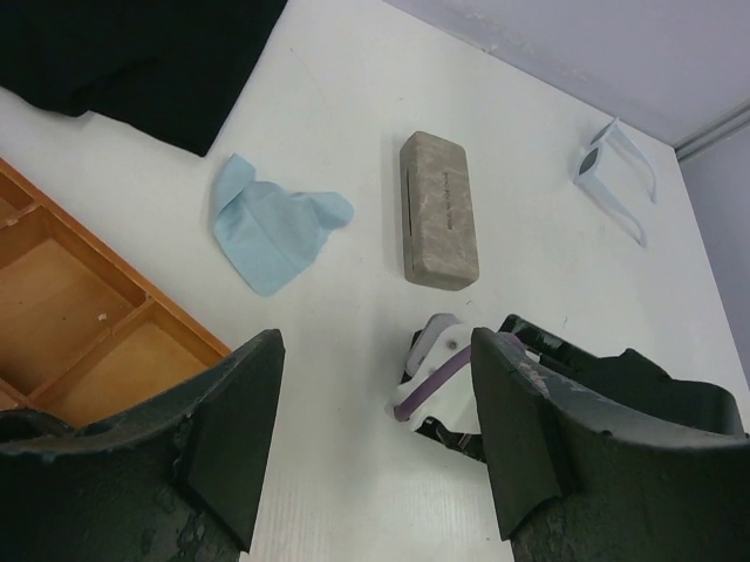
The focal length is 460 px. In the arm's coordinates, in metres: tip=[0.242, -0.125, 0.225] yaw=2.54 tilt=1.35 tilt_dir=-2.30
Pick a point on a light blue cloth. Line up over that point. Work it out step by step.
Light blue cloth: pixel (272, 233)
Spot straight below the gripper: (232, 423)
Offset right in the image ≈ 0.011 m
Offset up in the image ≈ 0.150 m
Image right, in the arm's axes = (cos(yaw), sin(yaw)) = (cos(2.54), sin(2.54)) = (-0.824, 0.566)
Image up, in the arm's axes = (-sin(yaw), cos(yaw)) = (-0.566, -0.824)
Move = offset right × image right + offset up × image up = 0.011 × (-0.824, 0.566) + 0.150 × (-0.566, -0.824) = (-0.094, -0.117) m
New position = tip + move = (0.242, -0.125) + (-0.094, -0.117) = (0.148, -0.242) m
Distance to move = √((-0.094)² + (-0.117)²) = 0.150 m
Already lined up (within 0.02 m)? 0.150 ≥ 0.02, so no
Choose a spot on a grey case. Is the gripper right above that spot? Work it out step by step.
Grey case: pixel (441, 260)
Spot straight below the gripper: (232, 423)
Offset right in the image ≈ 0.161 m
Offset up in the image ≈ 0.148 m
Image right, in the arm's axes = (cos(yaw), sin(yaw)) = (cos(2.54), sin(2.54)) = (-0.824, 0.566)
Image up, in the arm's axes = (-sin(yaw), cos(yaw)) = (-0.566, -0.824)
Move = offset right × image right + offset up × image up = 0.161 × (-0.824, 0.566) + 0.148 × (-0.566, -0.824) = (-0.216, -0.031) m
New position = tip + move = (0.242, -0.125) + (-0.216, -0.031) = (0.026, -0.156) m
Distance to move = √((-0.216)² + (-0.031)²) = 0.218 m
Lined up (within 0.02 m)? 0.218 ≥ 0.02, so no
